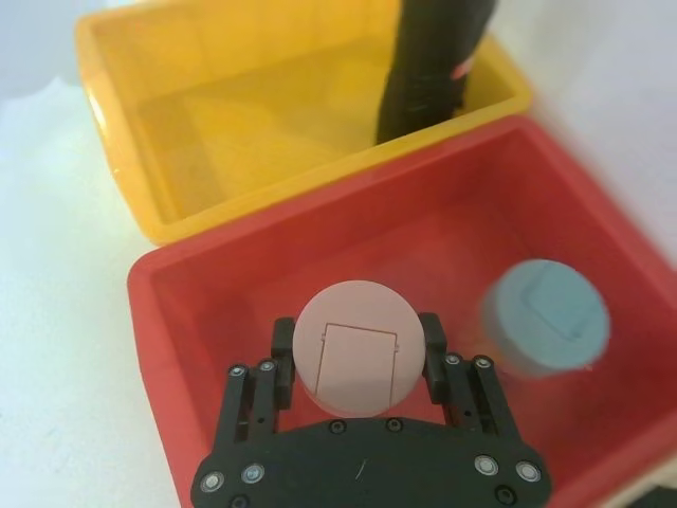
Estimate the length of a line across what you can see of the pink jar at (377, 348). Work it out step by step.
Real size ≈ 5.1 cm
Edge pixels: (293, 348), (425, 348)
Apparent size = 425 − 293 = 132 px
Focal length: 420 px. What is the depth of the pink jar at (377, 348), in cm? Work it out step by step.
Depth = focal length × real size / apparent size = 420 × 5.1 / 132 = 16.2 cm
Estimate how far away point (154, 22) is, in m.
0.271
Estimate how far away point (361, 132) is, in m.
0.314
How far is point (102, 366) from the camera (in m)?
0.240
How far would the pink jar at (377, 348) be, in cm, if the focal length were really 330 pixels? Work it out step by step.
Depth = focal length × real size / apparent size = 330 × 5.1 / 132 = 12.7 cm
